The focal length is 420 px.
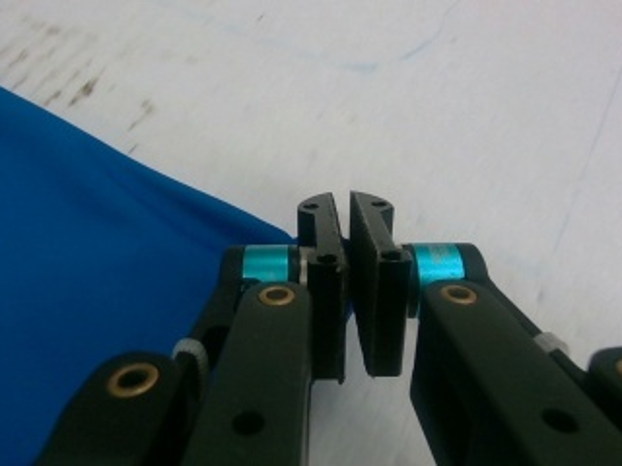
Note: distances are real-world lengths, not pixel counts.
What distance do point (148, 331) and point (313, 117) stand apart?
0.318 feet

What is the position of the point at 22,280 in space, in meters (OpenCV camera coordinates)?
(-0.094, 0.016, 0.134)

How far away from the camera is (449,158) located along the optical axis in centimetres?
15.0

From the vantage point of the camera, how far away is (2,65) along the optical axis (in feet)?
0.620

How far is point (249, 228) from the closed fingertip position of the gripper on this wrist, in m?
0.029

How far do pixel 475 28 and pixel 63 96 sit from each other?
17.8cm

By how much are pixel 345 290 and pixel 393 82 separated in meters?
0.113

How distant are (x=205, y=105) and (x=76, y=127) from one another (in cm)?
5.0

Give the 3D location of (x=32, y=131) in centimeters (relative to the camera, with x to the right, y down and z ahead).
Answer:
(-11.0, -4.0, 16.2)

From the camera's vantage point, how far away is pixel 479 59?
0.565ft

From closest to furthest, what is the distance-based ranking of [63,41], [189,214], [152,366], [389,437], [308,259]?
[152,366] < [308,259] < [389,437] < [189,214] < [63,41]

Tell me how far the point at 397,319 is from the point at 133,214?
0.099 metres

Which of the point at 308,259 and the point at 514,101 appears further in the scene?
the point at 514,101

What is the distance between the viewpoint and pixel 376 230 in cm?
9.1

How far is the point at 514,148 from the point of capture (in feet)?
0.495

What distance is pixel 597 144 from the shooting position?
149 millimetres

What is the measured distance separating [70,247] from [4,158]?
54mm

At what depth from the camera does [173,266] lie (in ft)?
0.433

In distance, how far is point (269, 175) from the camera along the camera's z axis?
15.1cm

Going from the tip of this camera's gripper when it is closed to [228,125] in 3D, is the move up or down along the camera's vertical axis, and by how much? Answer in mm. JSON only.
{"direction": "up", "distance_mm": 48}

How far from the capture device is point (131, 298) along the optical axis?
128 mm

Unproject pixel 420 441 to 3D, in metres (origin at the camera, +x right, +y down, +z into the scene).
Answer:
(0.028, 0.054, 0.109)

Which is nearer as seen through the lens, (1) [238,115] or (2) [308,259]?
(2) [308,259]

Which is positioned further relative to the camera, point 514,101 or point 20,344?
point 514,101

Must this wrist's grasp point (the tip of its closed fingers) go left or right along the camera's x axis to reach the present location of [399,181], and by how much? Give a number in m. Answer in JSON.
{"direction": "right", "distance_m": 0.025}

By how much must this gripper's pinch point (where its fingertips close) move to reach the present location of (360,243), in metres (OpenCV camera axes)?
(0.006, -0.004, -0.016)

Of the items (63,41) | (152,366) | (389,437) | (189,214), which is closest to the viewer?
(152,366)
